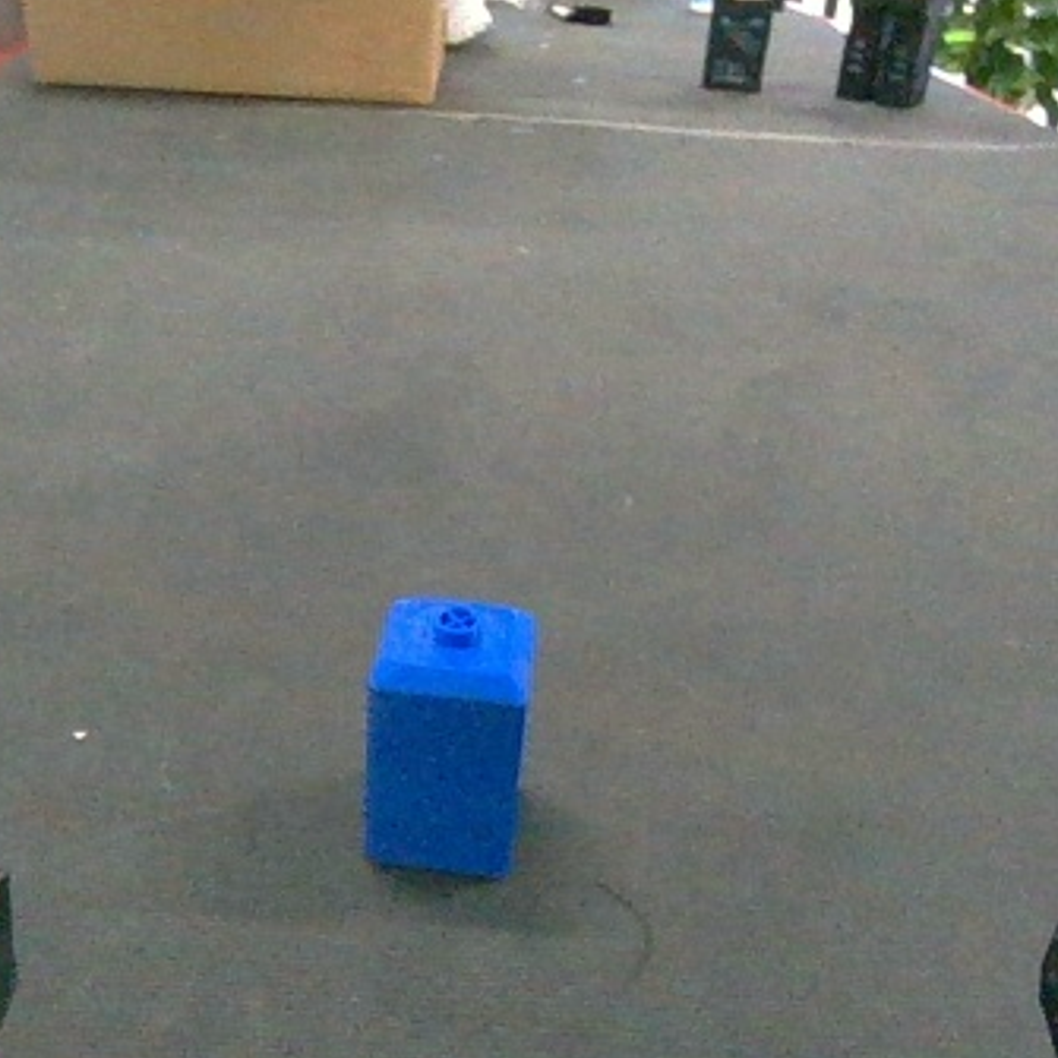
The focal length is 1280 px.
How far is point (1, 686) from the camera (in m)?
0.46
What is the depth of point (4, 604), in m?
0.50
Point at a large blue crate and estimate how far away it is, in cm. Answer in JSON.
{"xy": [453, 667], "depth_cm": 35.3}
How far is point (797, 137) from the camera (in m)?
1.37
